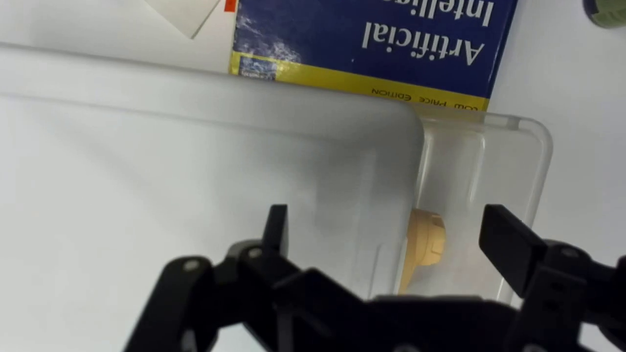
What's the distance between the point at 267,249 and the lid at 196,165, in meters? Roughly is fine.
Answer:
About 0.08m
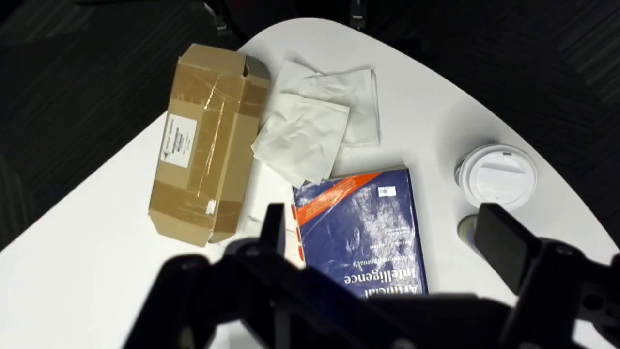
What's the distance between the lidded cup at 499,177 and the tan cardboard package at 204,145, in meters? Roughly is fine.
Answer:
About 0.42m
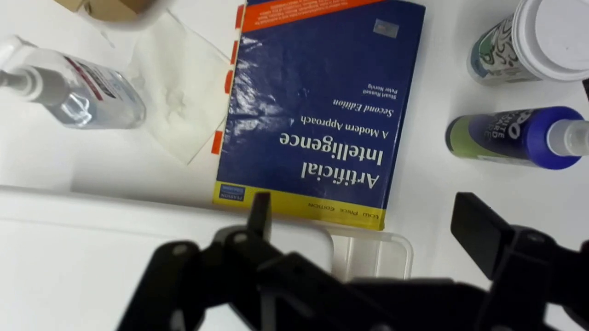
What's the distance between the book at 317,124 and the point at 322,246, in meters? Roughly is fine.
Answer:
About 0.13m
